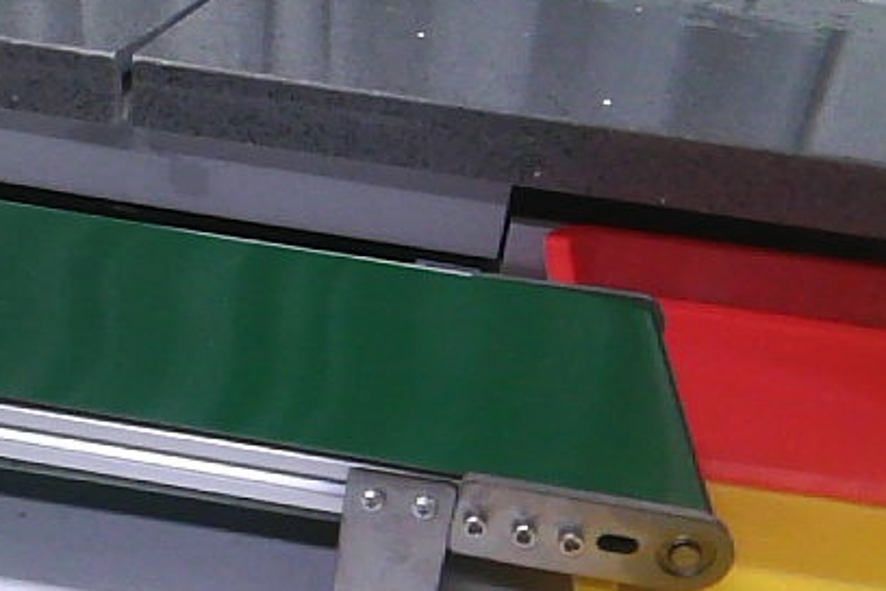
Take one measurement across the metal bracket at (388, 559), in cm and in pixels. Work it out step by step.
Actual size ≈ 3.2 cm
Opposite edges: (340, 551), (442, 569)
Apparent size = sqrt((442 - 340)^2 + (569 - 551)^2) = 104 px
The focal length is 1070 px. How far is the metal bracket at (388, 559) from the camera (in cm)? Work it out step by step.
Depth = focal length * actual size / apparent size = 1070 * 3.2 / 104 = 32.9 cm
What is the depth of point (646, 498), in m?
0.315
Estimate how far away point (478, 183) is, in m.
0.608
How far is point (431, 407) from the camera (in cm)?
35.1
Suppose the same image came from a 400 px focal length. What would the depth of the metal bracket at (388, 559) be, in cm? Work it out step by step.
Depth = focal length * actual size / apparent size = 400 * 3.2 / 104 = 12.3 cm
